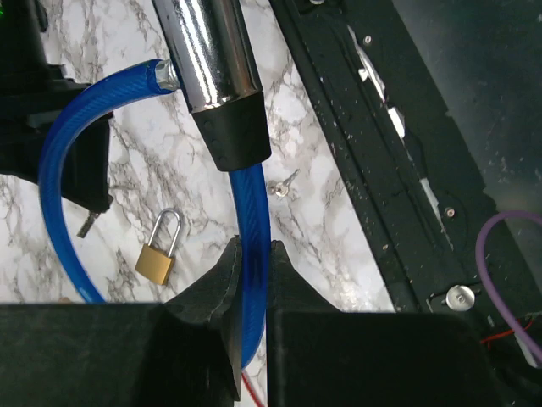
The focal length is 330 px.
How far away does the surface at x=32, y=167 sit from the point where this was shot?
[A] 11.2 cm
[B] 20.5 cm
[B] 20.5 cm
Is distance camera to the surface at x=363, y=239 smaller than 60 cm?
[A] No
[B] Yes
[B] Yes
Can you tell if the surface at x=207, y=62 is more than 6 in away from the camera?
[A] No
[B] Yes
[A] No
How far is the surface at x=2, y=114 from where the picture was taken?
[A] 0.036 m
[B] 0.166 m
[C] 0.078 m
[B] 0.166 m
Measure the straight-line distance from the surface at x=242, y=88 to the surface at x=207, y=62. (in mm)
12 mm
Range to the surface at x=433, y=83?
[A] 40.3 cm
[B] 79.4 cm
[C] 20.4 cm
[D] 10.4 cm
[A] 40.3 cm
